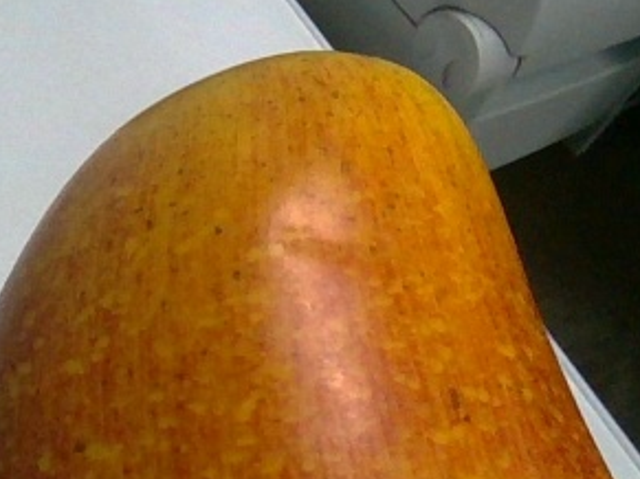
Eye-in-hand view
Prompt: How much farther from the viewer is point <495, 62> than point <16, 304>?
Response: 9.4 in.

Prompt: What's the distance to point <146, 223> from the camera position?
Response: 2.7 in.

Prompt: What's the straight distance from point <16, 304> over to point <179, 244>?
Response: 0.7 in.

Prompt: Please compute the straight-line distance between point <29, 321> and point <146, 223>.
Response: 0.5 in.

